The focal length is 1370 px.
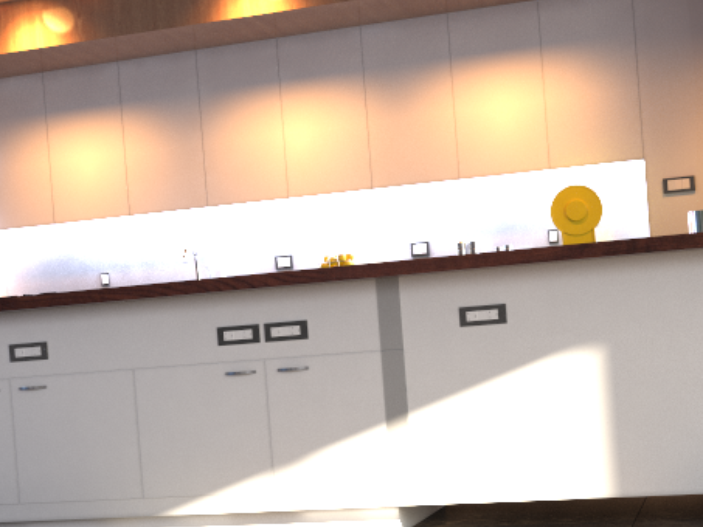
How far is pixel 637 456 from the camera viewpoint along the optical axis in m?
4.58

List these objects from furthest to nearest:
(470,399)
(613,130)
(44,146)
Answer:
(44,146)
(613,130)
(470,399)

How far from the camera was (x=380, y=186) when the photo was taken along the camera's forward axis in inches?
299

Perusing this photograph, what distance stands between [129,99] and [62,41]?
2.00 feet

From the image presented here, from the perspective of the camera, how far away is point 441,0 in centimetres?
727

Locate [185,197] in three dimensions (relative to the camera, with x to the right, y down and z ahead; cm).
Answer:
(-95, -37, 790)

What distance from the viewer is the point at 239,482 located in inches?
195

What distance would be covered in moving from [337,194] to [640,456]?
11.5ft

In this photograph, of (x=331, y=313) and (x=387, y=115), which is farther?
(x=387, y=115)

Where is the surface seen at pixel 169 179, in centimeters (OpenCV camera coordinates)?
(-105, -48, 793)

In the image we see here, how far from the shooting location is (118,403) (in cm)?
508

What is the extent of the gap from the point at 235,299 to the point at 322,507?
814mm

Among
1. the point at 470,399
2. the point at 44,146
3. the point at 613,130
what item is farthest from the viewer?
the point at 44,146

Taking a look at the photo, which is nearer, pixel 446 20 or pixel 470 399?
pixel 470 399

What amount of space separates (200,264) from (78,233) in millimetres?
821

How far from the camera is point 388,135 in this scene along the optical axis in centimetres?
760

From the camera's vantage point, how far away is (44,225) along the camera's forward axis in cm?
815

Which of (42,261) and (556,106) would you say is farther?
(42,261)

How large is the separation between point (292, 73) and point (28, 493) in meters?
3.35

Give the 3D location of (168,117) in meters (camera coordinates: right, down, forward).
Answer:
(-1.05, -0.84, 7.95)

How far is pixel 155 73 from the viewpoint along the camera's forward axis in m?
7.98

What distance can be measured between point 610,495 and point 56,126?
4675mm

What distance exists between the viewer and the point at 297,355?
4.90 metres
